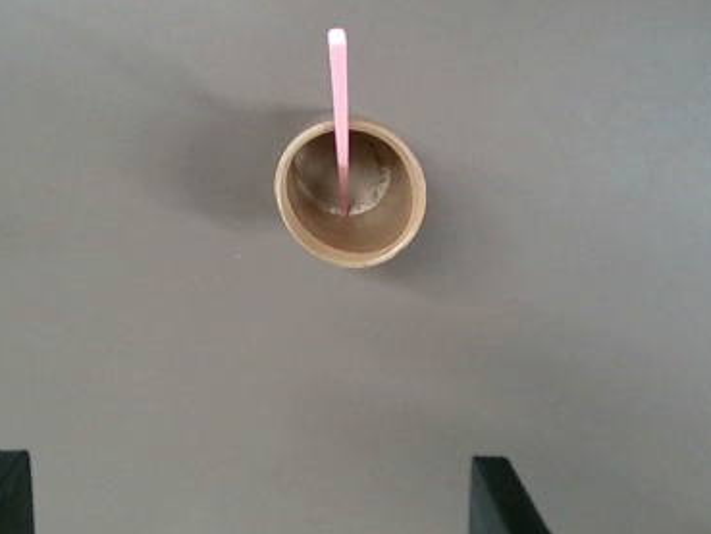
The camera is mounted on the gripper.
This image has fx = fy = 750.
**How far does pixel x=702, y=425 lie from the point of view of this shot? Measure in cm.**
59 cm

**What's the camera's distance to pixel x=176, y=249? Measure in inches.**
21 in

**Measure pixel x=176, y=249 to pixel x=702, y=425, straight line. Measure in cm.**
41 cm

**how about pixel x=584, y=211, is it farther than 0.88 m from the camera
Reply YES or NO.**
NO

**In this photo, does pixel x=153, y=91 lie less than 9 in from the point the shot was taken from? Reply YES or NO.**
NO

